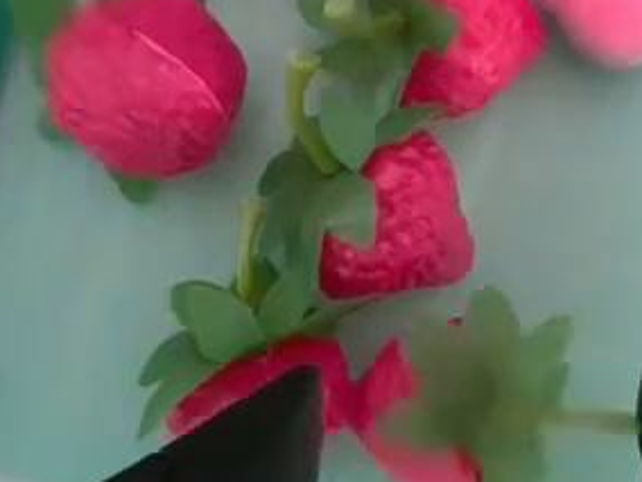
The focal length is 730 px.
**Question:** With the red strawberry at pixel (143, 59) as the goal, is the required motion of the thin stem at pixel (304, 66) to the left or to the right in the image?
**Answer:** left

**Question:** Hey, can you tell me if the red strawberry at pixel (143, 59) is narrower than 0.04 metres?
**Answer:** yes

